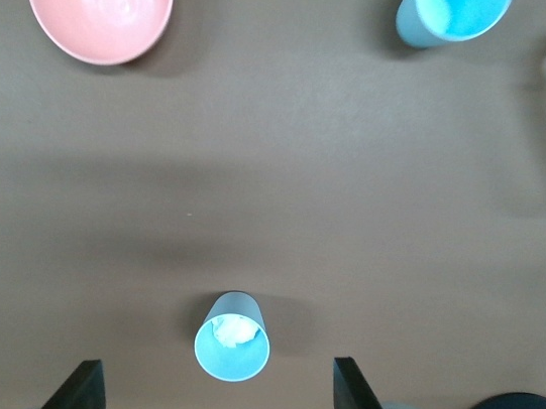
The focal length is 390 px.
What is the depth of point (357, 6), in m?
0.389
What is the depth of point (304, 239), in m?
0.448
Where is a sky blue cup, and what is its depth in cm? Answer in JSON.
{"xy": [443, 10], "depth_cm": 38.3}
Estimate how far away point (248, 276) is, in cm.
46.2
